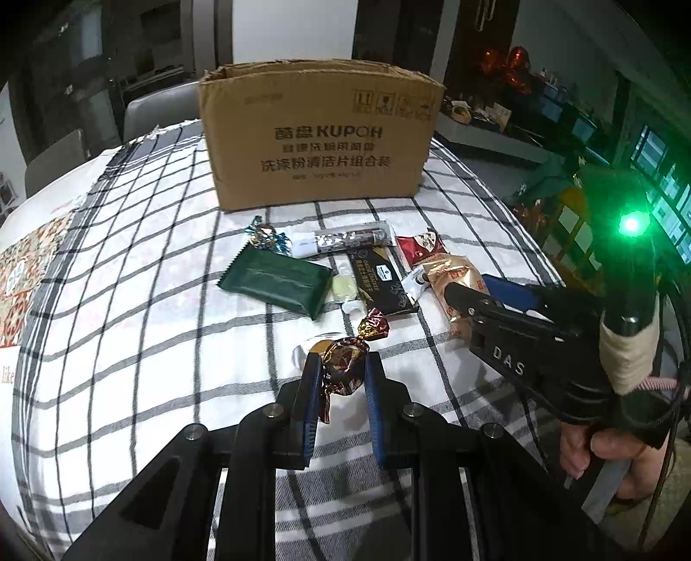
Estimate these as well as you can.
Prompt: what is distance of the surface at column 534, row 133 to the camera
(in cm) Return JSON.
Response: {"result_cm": 208.1}

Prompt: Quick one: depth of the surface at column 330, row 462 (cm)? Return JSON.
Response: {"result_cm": 14.6}

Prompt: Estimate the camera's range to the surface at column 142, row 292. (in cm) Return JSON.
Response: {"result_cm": 20.4}

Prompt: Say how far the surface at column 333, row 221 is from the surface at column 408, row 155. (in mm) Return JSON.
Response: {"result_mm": 113}

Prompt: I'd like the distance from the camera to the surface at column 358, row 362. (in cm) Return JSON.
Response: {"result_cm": 11.8}

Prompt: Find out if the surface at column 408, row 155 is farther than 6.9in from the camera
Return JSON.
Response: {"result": true}

